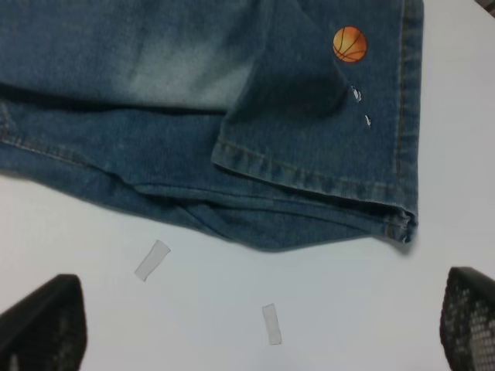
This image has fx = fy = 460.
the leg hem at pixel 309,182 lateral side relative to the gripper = right
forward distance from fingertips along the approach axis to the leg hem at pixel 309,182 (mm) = 203
